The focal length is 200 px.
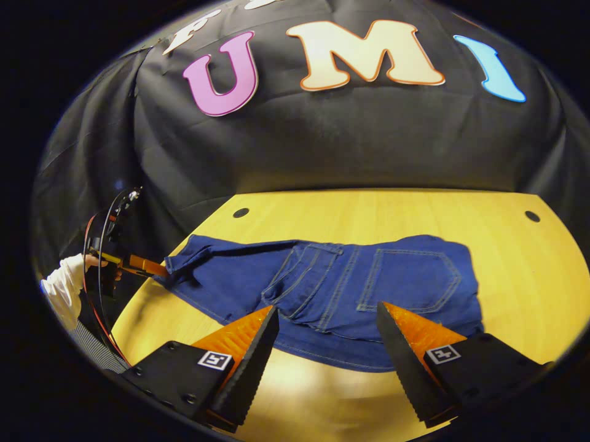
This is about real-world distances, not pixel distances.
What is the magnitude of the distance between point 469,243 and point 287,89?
573mm

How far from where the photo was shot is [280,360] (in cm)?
19.9

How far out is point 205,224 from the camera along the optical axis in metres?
0.596

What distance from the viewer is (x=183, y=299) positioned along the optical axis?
32.6cm

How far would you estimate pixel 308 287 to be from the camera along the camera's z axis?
0.917 feet

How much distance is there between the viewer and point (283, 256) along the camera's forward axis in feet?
1.227

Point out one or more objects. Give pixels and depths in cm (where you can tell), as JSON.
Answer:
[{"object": "white sleeve", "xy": [64, 288]}, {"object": "back pocket", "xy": [413, 279], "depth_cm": 22.9}, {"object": "jeans", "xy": [324, 288], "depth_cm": 26.8}]

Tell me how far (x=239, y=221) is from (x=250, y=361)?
50.6 cm

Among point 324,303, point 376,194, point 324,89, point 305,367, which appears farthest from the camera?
point 376,194

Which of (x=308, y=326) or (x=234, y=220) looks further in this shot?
(x=234, y=220)

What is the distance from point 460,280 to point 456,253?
0.207 ft

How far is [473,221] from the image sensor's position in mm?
314

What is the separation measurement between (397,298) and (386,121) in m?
0.429

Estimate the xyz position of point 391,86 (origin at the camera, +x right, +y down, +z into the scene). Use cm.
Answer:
(20.2, -35.5, 31.3)

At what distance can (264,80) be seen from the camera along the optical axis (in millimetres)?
392

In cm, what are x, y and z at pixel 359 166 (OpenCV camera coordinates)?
(16.7, -16.8, 49.2)

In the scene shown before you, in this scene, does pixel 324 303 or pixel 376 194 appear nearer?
pixel 324 303

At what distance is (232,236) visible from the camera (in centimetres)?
49.3
